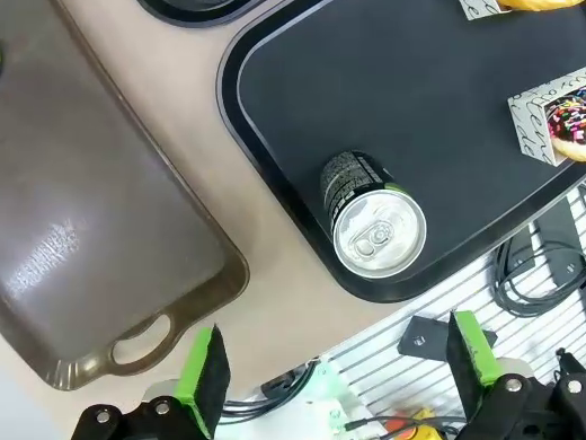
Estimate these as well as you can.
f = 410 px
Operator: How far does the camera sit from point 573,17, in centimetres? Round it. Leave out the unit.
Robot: 28
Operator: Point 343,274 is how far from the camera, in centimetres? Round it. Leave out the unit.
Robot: 35
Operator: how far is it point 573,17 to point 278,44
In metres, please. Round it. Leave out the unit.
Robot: 0.27
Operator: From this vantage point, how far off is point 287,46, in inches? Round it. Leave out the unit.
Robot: 11
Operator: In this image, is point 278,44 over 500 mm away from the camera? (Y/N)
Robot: N
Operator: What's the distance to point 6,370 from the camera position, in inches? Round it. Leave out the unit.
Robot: 16
